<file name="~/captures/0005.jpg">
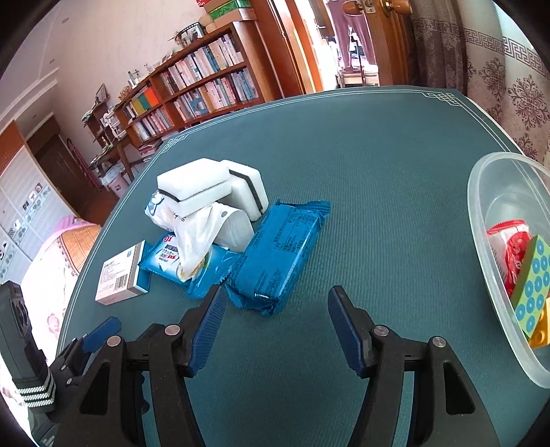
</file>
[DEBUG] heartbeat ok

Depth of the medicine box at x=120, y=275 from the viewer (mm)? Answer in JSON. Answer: {"value_mm": 201}
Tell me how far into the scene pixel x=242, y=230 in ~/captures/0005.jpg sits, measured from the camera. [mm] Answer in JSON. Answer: {"value_mm": 171}
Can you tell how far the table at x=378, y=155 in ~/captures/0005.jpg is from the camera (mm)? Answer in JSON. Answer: {"value_mm": 207}
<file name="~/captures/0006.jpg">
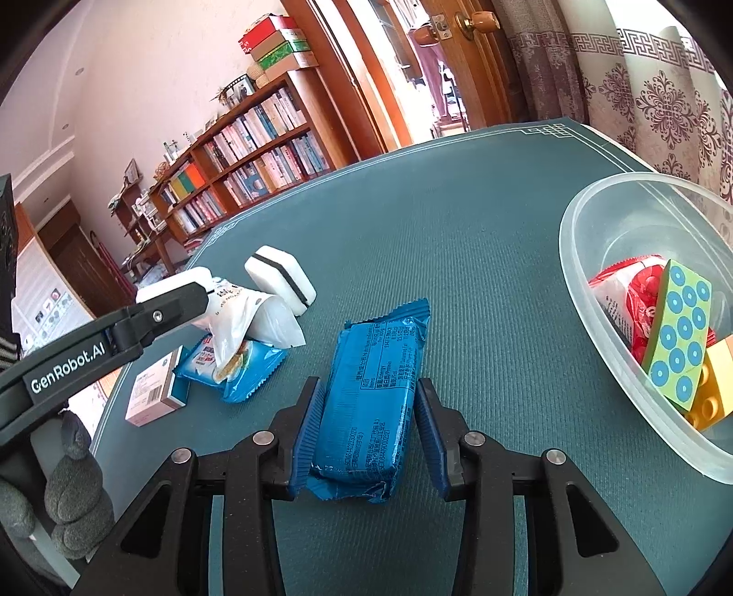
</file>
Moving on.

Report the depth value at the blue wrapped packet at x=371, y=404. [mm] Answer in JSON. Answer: {"value_mm": 108}
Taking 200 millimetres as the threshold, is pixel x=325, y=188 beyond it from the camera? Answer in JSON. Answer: {"value": true}
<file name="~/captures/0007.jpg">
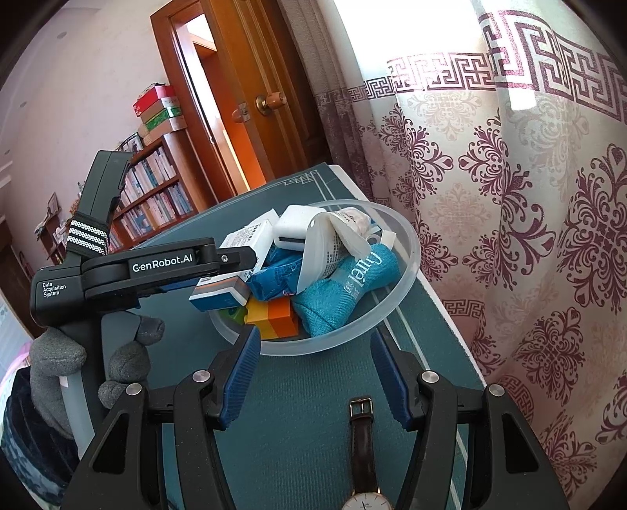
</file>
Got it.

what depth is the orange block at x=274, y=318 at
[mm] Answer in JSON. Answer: {"value_mm": 194}
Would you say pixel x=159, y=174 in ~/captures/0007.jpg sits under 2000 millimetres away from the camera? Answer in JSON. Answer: {"value": true}
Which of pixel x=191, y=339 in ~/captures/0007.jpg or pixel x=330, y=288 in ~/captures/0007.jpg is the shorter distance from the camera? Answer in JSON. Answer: {"value": "pixel x=330, y=288 in ~/captures/0007.jpg"}
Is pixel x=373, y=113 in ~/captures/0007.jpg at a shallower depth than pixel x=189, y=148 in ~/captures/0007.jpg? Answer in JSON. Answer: {"value": true}
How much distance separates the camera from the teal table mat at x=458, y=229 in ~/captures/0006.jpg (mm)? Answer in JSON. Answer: {"value_mm": 217}
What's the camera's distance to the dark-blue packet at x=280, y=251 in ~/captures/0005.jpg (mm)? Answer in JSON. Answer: {"value_mm": 148}
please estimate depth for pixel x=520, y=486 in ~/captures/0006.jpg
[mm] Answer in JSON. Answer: {"value_mm": 61}
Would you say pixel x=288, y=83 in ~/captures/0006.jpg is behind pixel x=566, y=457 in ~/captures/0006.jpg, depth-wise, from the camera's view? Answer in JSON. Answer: {"value": true}
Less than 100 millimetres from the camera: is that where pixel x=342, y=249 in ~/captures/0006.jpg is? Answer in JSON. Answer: {"value": false}
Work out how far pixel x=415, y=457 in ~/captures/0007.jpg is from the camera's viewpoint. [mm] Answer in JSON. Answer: {"value_mm": 44}
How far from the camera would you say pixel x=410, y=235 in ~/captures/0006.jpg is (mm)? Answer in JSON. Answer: {"value_mm": 239}
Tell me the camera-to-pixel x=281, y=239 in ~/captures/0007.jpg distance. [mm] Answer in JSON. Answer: {"value_mm": 242}
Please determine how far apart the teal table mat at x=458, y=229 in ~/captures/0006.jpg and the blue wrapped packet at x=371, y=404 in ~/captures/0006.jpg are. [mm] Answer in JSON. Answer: {"value_mm": 168}
